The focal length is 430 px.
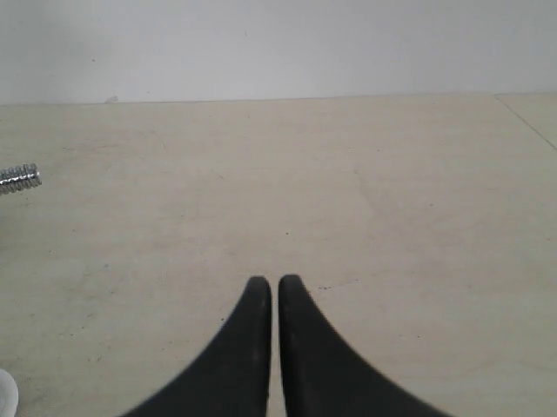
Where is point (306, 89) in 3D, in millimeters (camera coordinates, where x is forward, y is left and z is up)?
(646, -45, 152)

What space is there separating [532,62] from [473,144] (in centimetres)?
20.6

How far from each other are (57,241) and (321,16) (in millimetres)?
428

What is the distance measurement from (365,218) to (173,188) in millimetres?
205

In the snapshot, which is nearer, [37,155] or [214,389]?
[214,389]

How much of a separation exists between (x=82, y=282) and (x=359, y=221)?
0.818 feet

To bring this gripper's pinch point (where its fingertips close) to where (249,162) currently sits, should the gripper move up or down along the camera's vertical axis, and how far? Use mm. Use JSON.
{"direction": "up", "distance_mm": 67}

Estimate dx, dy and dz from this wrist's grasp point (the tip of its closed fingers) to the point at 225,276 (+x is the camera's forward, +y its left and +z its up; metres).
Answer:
(0.234, 0.044, -0.038)

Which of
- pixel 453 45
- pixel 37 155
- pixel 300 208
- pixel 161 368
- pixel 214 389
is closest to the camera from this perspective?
pixel 214 389

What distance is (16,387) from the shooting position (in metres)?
0.27

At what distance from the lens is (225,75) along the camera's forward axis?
629mm

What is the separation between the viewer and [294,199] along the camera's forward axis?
0.44m

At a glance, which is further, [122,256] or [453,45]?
[453,45]

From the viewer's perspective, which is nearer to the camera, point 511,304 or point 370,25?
point 511,304

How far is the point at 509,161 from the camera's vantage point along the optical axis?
0.50 metres

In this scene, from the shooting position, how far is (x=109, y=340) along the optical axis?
306mm

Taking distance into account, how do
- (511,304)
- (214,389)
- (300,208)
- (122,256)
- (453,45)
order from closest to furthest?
(214,389)
(511,304)
(122,256)
(300,208)
(453,45)

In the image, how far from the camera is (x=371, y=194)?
0.45 metres

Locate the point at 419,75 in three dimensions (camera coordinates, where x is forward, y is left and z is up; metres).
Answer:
(0.639, -0.212, 0.170)

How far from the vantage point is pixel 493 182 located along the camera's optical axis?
1.529 ft

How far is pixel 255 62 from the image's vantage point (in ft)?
2.03

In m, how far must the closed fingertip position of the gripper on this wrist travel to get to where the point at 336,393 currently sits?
0.06

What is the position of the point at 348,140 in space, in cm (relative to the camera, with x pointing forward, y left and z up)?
(54.8, -9.1, 6.3)

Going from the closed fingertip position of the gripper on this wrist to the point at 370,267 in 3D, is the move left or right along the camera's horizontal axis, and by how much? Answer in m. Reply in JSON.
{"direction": "right", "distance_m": 0.077}

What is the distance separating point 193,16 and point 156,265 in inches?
14.36

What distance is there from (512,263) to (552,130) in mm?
292

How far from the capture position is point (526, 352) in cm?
29.6
